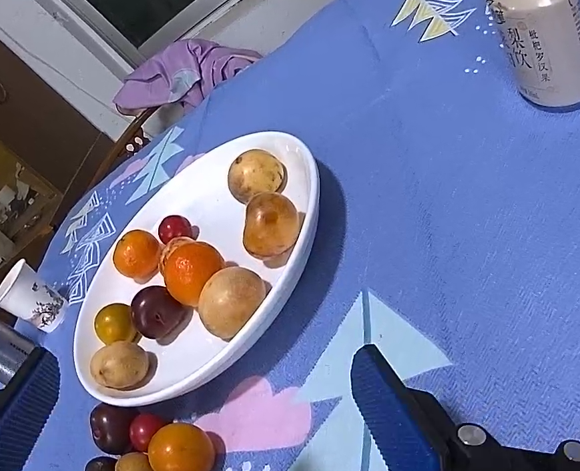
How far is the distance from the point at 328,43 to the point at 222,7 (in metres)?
1.045

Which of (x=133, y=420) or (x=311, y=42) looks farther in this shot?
(x=311, y=42)

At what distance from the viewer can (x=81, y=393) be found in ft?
1.068

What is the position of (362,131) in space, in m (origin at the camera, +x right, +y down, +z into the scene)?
(0.061, -0.085, 0.329)

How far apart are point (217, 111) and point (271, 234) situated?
0.333 meters

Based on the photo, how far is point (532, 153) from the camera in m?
0.216

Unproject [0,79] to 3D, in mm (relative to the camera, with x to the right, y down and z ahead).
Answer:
(-952, -549, 1062)

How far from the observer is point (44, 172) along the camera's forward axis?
1.128 metres

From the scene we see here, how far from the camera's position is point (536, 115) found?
0.228m

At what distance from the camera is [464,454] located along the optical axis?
72mm

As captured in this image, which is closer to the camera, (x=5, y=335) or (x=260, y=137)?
(x=260, y=137)

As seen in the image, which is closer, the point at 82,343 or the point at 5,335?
the point at 82,343

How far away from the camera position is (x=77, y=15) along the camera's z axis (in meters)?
1.224

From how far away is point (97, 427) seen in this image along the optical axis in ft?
0.762

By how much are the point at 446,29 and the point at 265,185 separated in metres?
0.239

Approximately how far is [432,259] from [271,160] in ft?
0.505

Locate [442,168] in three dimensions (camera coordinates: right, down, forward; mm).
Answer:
(101, -43, 254)

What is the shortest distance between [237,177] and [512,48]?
223 millimetres

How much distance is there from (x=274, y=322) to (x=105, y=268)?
0.218 metres

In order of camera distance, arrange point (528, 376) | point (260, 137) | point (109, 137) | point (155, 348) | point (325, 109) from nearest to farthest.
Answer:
point (528, 376)
point (155, 348)
point (260, 137)
point (325, 109)
point (109, 137)

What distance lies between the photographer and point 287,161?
1.071 feet

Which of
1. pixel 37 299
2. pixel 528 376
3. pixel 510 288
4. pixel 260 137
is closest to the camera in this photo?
pixel 528 376

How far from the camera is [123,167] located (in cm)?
66.4
